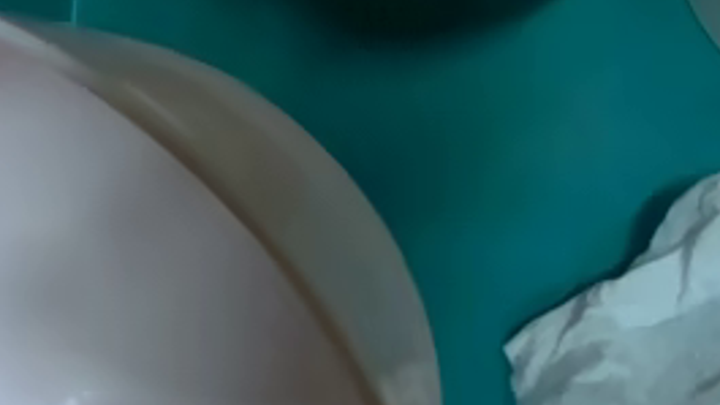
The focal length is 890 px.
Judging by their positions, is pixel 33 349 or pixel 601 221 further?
pixel 601 221

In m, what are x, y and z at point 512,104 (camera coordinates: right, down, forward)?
(0.030, -0.019, 0.169)

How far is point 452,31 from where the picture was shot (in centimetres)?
17.1

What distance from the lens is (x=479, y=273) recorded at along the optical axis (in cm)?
16.9

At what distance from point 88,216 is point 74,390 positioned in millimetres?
26

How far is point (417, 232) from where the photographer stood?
6.71 inches

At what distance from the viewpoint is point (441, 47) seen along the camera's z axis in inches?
6.72

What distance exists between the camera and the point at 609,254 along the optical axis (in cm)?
16.7

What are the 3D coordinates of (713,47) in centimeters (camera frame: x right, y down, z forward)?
(6.8, -3.0, 16.6)

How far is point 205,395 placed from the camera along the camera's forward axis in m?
0.119

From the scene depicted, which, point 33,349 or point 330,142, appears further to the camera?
point 330,142

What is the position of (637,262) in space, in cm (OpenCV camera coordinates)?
(5.1, 1.1, 15.7)

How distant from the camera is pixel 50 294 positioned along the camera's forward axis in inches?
4.71

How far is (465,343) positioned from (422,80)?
5.1cm

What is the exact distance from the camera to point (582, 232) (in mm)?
168

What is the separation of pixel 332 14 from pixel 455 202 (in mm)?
43

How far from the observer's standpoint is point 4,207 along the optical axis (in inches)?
4.58

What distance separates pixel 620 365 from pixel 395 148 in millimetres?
59

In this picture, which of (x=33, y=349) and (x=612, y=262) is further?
(x=612, y=262)

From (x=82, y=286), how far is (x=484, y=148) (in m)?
0.082
